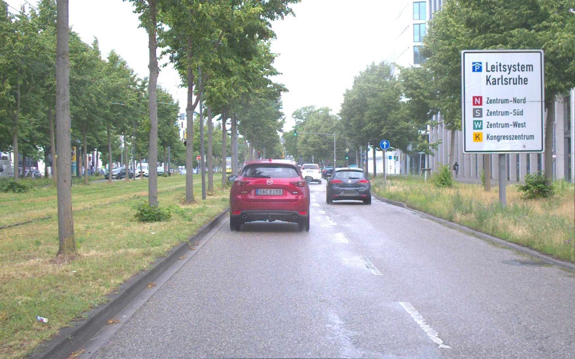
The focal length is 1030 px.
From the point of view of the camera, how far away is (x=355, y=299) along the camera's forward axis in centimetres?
1174

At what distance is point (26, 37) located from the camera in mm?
53431

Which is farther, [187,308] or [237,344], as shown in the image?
[187,308]

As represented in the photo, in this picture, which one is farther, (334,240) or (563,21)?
(563,21)

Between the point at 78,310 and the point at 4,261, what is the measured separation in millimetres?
6544

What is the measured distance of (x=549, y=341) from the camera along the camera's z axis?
898cm

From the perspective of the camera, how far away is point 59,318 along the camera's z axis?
898 centimetres

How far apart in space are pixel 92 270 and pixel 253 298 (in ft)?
7.86

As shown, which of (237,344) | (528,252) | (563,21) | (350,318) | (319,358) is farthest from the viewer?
(563,21)

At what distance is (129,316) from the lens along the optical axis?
10.2m

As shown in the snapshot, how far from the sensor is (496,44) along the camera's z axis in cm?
3405

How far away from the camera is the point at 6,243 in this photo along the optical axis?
18302 mm

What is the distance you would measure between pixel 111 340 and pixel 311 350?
1.74 meters

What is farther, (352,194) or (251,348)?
(352,194)

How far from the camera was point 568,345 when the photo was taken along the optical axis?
878 cm

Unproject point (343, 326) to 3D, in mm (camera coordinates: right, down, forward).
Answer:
(556, 1428, 9766)

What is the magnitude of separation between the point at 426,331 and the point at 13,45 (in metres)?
47.2

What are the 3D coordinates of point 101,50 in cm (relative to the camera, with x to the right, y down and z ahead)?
(-1331, -906, 7441)

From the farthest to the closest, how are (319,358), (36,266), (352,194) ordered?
1. (352,194)
2. (36,266)
3. (319,358)

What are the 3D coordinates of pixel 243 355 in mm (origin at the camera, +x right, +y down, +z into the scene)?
(-336, 1422, 8177)

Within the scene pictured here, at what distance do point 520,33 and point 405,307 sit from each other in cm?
2230

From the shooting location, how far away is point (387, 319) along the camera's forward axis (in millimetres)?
10151

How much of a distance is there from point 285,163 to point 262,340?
45.7 feet
